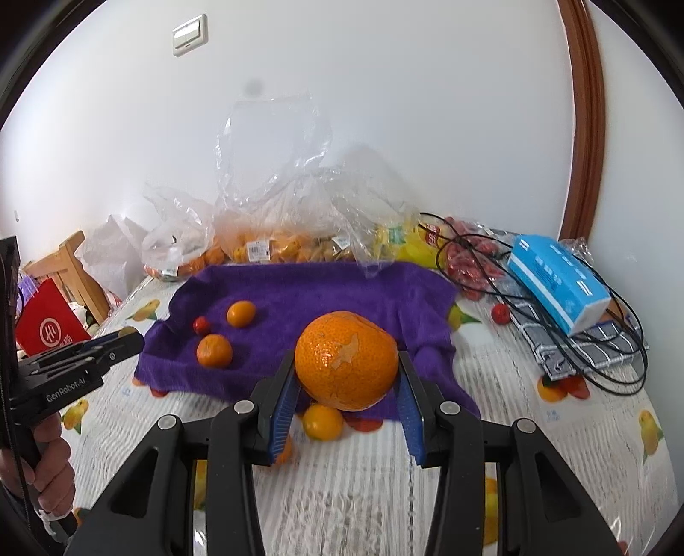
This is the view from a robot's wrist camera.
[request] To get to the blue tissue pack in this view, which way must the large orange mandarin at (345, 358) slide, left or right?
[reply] right
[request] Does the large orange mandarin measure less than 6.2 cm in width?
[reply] yes
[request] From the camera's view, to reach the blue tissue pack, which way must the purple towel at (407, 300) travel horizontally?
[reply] right
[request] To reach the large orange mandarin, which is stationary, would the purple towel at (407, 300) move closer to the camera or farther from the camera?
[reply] closer
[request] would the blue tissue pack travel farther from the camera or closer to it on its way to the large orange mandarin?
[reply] closer
